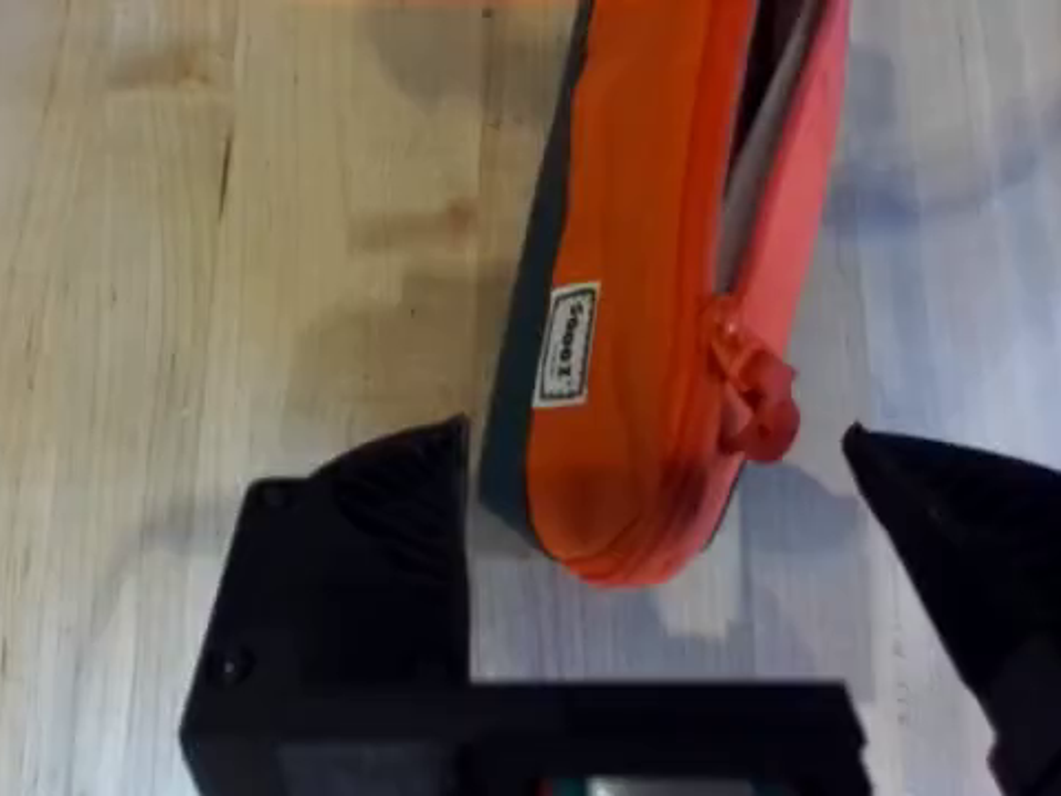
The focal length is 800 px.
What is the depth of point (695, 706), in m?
0.089
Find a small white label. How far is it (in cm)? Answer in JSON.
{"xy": [562, 376], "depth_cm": 23.2}
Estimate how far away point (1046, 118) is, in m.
0.305
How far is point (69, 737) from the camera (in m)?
0.251
